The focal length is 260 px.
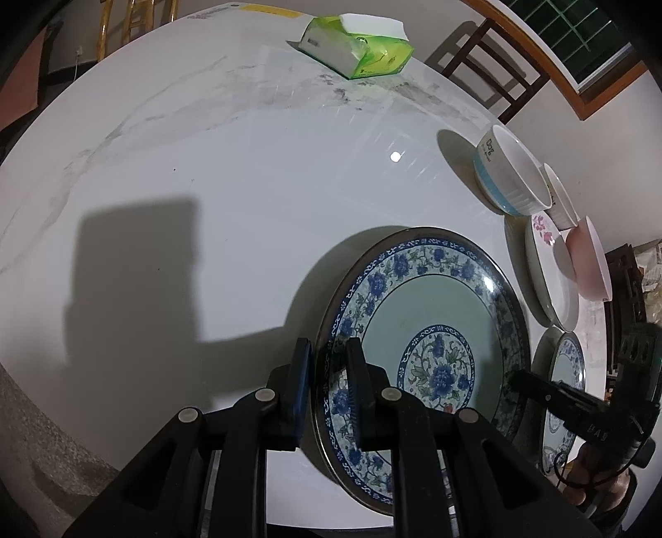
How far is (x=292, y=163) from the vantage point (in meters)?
0.168

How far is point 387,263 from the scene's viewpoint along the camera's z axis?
14.8 centimetres

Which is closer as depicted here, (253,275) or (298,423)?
(298,423)

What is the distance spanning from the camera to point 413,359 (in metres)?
0.148

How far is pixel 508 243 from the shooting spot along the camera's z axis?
23.9cm

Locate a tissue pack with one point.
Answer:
(360,46)

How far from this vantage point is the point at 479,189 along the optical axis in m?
0.248

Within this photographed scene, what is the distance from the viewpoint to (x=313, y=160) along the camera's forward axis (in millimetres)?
175

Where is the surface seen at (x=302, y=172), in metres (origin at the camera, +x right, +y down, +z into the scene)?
(-0.019, -0.077, 0.168)

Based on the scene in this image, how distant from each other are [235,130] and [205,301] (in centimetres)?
13.2

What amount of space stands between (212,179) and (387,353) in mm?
155

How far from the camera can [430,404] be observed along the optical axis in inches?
5.69

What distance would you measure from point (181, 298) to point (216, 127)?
13.4 centimetres

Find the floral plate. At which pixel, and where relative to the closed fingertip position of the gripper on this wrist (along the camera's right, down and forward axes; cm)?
(435, 315), offset (7.2, -1.2, 3.1)

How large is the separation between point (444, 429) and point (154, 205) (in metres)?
0.184

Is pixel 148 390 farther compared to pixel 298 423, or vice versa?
pixel 148 390

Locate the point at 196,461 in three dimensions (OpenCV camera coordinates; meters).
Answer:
(-0.038, 0.051, 0.052)

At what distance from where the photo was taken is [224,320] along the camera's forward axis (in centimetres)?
12.5

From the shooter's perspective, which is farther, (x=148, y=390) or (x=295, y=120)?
(x=295, y=120)

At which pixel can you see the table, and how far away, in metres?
(207, 186), 0.142 metres
